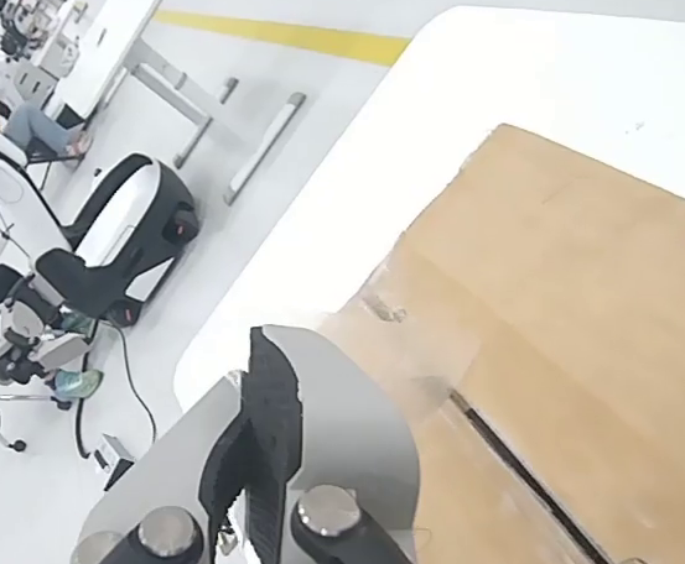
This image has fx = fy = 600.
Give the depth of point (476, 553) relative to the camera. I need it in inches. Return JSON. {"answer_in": 9}
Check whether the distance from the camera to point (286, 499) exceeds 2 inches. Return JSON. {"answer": true}
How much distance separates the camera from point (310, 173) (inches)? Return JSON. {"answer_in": 81}
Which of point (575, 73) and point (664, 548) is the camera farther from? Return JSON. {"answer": "point (575, 73)"}
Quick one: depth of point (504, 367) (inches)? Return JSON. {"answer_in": 11}
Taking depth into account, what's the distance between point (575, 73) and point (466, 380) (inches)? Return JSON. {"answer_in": 15}
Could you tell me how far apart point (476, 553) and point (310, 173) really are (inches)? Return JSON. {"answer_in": 74}
